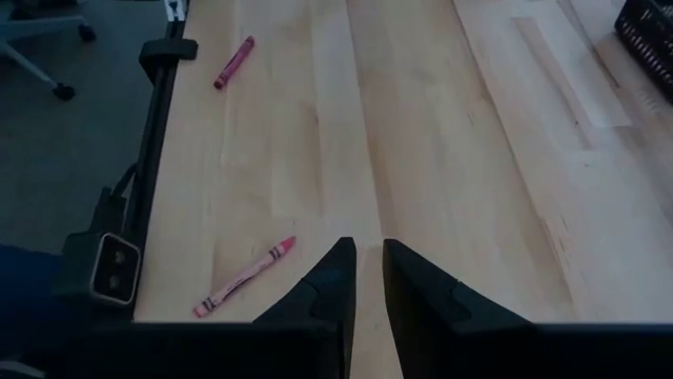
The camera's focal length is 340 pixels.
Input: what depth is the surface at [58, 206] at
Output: 46.7 inches
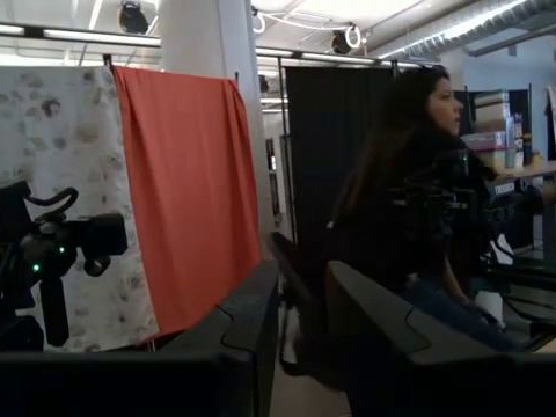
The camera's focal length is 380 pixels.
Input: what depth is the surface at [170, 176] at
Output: 75.7 inches
